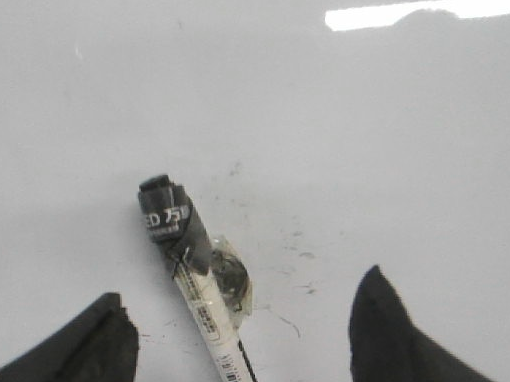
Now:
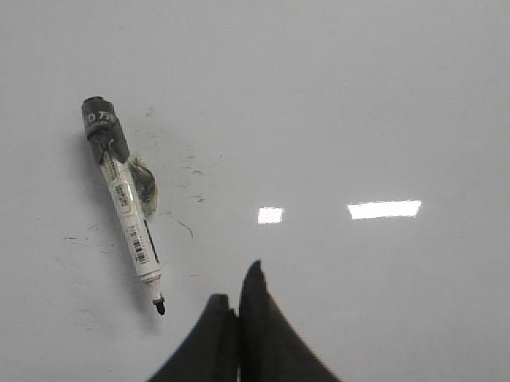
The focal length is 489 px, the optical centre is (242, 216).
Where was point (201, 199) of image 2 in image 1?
[311, 290]
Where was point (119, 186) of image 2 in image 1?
[202, 308]
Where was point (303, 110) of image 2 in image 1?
[480, 161]
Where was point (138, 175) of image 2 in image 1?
[225, 275]
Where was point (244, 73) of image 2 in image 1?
[385, 104]
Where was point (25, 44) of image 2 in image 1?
[39, 72]
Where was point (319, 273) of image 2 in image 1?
out of view
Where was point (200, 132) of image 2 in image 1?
[311, 199]
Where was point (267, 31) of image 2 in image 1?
[431, 26]
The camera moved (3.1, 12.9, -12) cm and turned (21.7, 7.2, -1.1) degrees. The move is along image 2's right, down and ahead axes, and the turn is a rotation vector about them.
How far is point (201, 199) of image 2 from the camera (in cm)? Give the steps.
In image 1: (311, 290)
Lens distortion: small
With the camera's turn undone = (311, 290) rotated by (-21.7, -7.2, 1.1) degrees = (250, 501)
Parallax in y = 501 − 199 = 302 px
Pixels from centre = 501 − 216 = 285 px
Depth = (focal length × move down − pixels from centre × move ahead) / parallax = (489 × 12.9 − 285 × (-12)) / 302 = (6308.1 − (-3420)) / 302 = 9728.1 / 302 = 32.2 cm
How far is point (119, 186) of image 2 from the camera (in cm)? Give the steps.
In image 1: (202, 308)
Lens distortion: small
With the camera's turn undone = (202, 308) rotated by (-21.7, -7.2, 1.1) degrees = (122, 529)
Parallax in y = 529 − 186 = 343 px
Pixels from centre = 529 − 216 = 313 px
Depth = (focal length × move down − pixels from centre × move ahead) / parallax = (489 × 12.9 − 313 × (-12)) / 343 = (6308.1 − (-3756)) / 343 = 10064.1 / 343 = 29.3 cm
